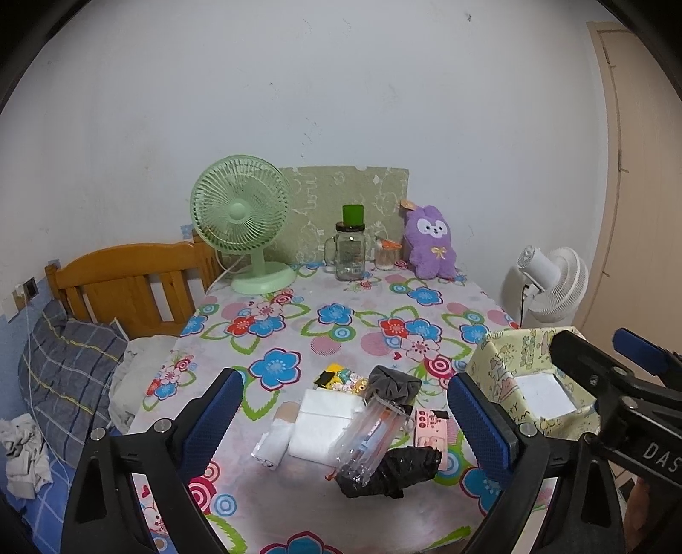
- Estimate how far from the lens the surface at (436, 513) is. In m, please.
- 0.187 m
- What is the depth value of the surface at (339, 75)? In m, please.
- 0.518 m
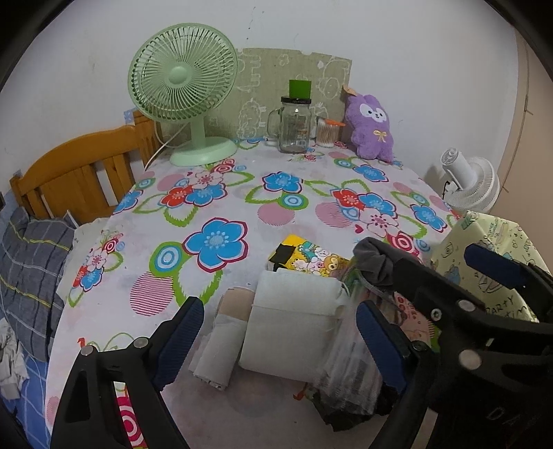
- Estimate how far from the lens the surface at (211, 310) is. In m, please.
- 0.191 m
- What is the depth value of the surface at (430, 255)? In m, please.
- 0.253 m
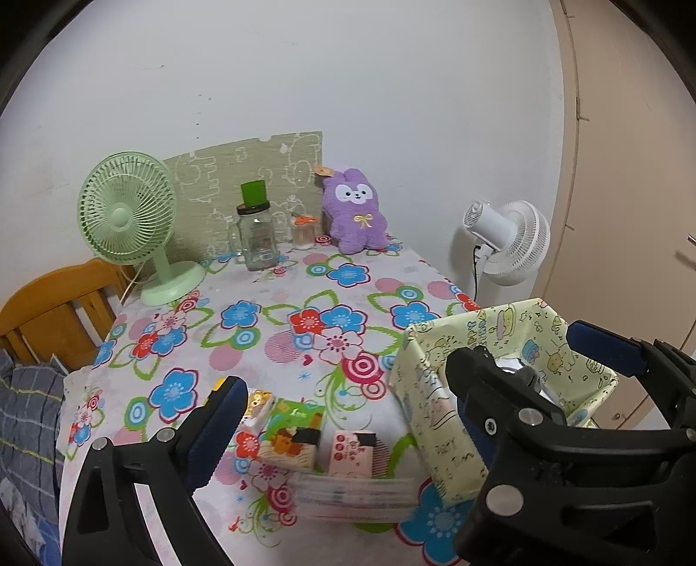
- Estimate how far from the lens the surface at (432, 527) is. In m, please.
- 0.165 m
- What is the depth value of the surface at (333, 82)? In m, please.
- 0.484 m
